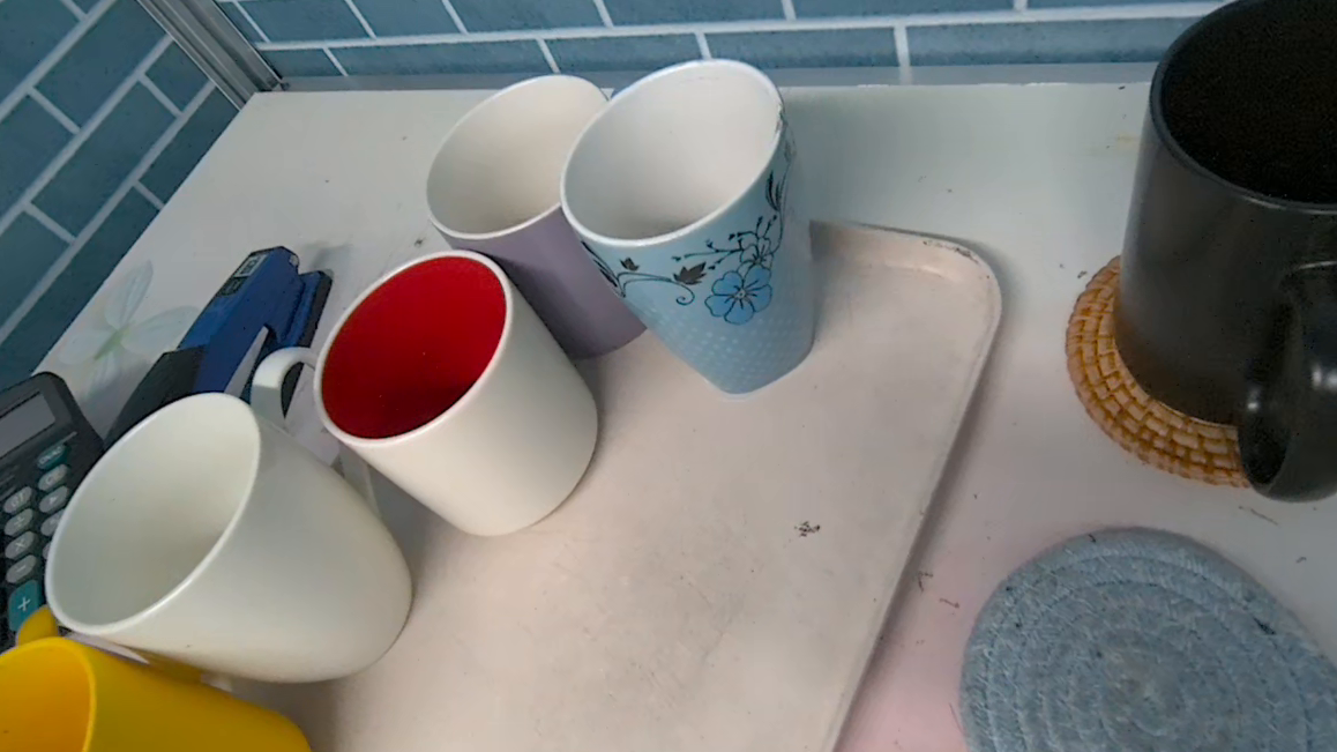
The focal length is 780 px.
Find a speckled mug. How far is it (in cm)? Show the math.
Location: (689, 252)
Endpoints: (590, 254), (797, 210)
Span in pixels = sqrt((797 - 590)^2 + (254 - 210)^2) = 212 px
Real span ≈ 7.0 cm
Distance from the camera = focal length * real span / span in pixels = 780 * 7.0 / 212 = 25.8 cm
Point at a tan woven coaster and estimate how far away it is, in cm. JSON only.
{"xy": [1182, 445], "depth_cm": 27.0}
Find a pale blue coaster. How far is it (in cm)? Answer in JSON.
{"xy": [1151, 691], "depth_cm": 23.5}
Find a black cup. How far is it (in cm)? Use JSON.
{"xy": [1336, 103], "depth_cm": 23.5}
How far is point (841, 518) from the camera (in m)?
0.297
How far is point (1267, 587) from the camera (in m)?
0.246
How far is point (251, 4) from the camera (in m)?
0.610
